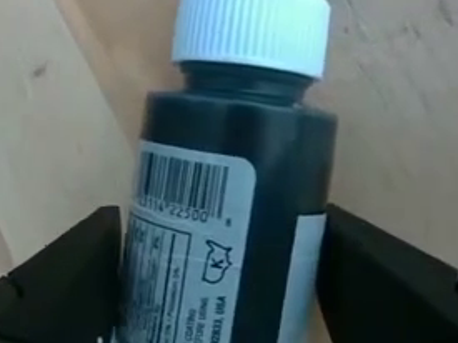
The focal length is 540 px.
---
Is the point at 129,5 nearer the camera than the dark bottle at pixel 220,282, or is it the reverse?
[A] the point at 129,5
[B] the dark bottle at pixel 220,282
[B] the dark bottle at pixel 220,282
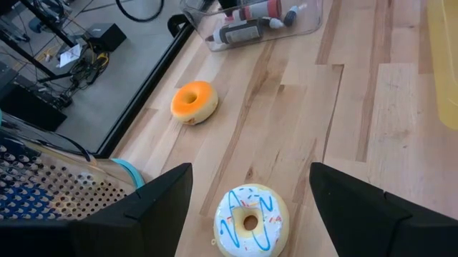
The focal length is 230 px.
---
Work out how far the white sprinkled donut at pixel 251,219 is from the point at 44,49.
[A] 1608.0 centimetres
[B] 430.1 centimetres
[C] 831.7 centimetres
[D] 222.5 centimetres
[B] 430.1 centimetres
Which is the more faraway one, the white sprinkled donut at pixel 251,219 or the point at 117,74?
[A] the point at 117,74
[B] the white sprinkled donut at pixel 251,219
[A] the point at 117,74
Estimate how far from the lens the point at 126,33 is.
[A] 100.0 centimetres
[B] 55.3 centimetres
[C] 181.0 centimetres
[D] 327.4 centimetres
[D] 327.4 centimetres
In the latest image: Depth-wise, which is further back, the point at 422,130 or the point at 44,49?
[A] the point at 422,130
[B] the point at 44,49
[B] the point at 44,49
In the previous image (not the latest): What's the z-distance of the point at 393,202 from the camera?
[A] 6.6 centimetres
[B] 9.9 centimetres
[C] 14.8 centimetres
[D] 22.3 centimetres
[B] 9.9 centimetres
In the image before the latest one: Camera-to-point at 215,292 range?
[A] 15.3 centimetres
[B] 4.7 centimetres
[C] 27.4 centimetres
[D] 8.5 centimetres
[D] 8.5 centimetres
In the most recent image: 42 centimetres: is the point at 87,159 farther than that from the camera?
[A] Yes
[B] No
[B] No
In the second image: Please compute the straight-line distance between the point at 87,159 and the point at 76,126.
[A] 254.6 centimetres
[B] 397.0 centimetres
[A] 254.6 centimetres
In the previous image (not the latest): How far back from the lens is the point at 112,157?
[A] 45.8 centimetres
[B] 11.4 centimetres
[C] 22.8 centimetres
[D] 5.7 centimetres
[B] 11.4 centimetres
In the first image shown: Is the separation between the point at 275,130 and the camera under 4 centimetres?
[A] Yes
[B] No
[B] No
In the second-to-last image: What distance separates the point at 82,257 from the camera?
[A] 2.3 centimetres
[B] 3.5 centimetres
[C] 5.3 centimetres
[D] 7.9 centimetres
[D] 7.9 centimetres
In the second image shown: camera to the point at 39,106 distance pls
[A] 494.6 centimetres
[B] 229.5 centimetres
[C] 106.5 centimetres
[B] 229.5 centimetres
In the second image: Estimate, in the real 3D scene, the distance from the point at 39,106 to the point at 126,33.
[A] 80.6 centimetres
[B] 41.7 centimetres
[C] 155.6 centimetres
[C] 155.6 centimetres
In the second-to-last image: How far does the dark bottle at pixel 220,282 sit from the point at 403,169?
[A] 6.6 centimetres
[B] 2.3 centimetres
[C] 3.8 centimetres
[C] 3.8 centimetres
